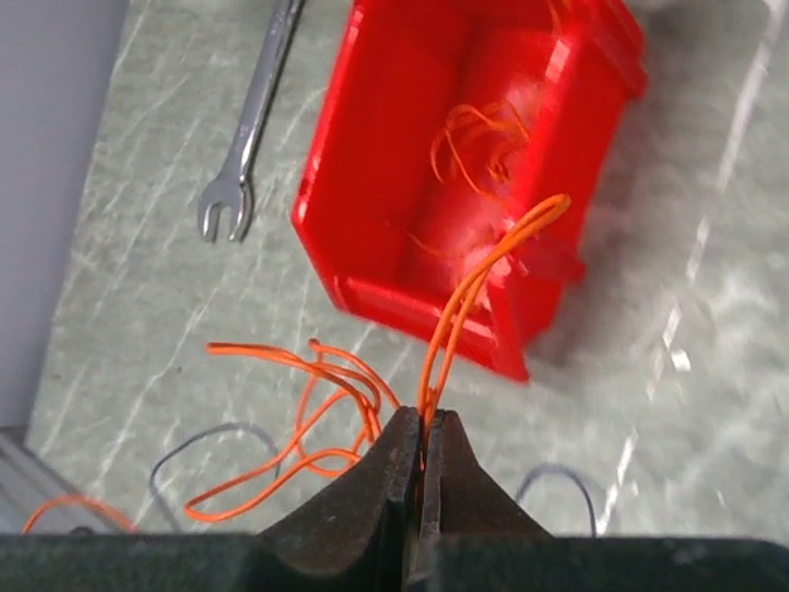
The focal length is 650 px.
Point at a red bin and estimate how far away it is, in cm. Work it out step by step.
Pixel: (531, 45)
Opposite edges: (325, 103), (592, 191)
Size in pixels = sqrt((592 - 325)**2 + (191 - 103)**2) = 281 px
Actual size ~ 12.9 cm
Depth = focal length * actual size / size in pixels = 650 * 12.9 / 281 = 29.8 cm
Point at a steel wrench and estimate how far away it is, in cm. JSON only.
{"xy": [230, 196], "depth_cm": 44.0}
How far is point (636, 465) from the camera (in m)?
0.294
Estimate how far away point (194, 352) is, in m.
0.462
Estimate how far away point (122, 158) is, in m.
0.525
